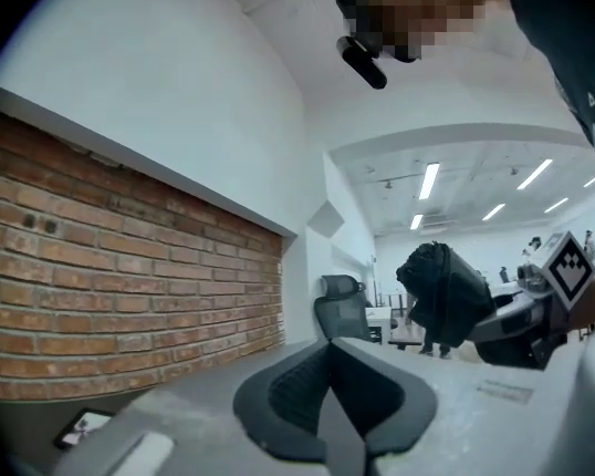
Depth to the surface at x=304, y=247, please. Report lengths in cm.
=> About 103.7 centimeters.
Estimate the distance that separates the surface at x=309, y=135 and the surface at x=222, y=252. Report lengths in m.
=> About 1.343 meters.
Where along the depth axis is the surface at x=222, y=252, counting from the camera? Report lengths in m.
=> About 0.734 meters.
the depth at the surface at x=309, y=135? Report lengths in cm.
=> About 146.9 centimeters.
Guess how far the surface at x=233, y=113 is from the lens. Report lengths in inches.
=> About 27.7 inches.
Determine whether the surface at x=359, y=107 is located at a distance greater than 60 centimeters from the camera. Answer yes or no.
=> Yes.
